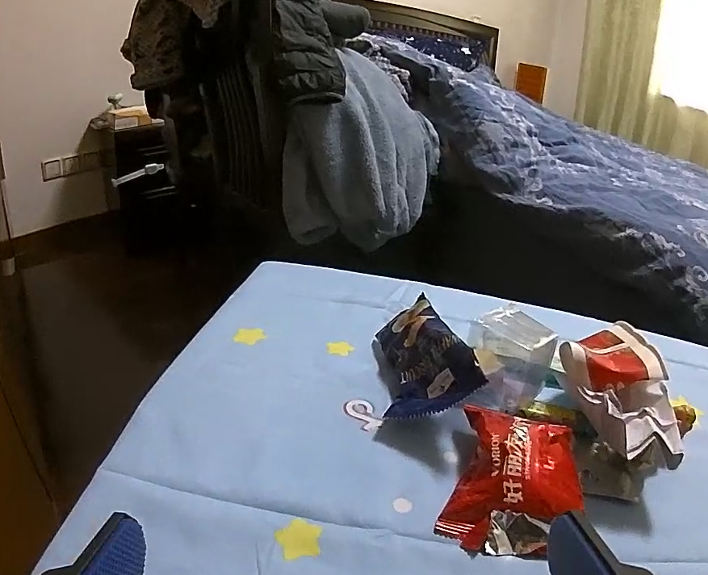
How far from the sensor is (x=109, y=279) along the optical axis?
1.665 metres

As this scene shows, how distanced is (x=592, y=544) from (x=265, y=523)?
0.684 ft

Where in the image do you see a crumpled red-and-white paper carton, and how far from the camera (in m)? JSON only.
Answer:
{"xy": [626, 385], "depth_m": 0.308}

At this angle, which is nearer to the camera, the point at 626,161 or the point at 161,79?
the point at 161,79

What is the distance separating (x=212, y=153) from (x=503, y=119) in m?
0.641

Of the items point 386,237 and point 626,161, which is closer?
point 386,237

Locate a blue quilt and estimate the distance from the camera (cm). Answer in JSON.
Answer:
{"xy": [634, 183], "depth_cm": 93.3}

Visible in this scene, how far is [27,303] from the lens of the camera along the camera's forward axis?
1505mm

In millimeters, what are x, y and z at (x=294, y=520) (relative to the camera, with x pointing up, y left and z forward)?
(-129, 33, 252)

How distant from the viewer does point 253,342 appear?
41.3cm

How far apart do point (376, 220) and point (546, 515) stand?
61.4 centimetres

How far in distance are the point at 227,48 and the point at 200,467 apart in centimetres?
77.0

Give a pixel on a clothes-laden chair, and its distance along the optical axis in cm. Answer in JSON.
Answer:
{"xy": [263, 86], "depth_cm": 75.9}

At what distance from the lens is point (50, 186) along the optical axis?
5.917 ft

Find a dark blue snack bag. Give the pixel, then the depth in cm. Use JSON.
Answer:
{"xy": [425, 369], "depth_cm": 35.3}

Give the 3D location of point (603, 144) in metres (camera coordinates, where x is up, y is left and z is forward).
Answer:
(0.623, -1.012, 1.801)

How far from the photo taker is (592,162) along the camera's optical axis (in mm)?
1060

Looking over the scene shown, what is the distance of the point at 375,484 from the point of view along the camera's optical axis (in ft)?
0.924

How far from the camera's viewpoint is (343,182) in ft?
2.617

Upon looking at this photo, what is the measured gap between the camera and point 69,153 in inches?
70.99

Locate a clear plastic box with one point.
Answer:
(513, 345)

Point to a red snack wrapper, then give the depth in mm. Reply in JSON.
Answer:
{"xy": [513, 478], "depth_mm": 259}

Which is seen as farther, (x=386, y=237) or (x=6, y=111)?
(x=6, y=111)
